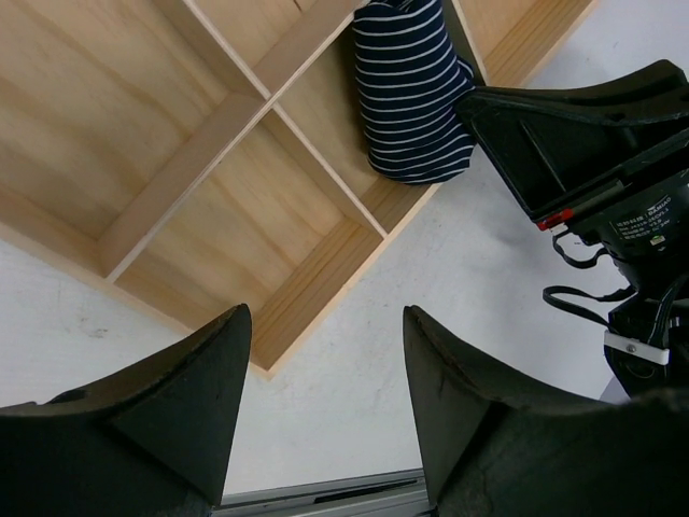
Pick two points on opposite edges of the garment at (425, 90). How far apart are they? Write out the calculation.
Actual span ≈ 6.2 cm
Opposite edges: (360, 94), (471, 88)
Span in pixels = √((471 - 360)² + (94 - 88)²) = 111 px
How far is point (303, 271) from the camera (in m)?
0.283
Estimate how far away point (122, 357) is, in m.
0.250
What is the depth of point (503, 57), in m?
0.292
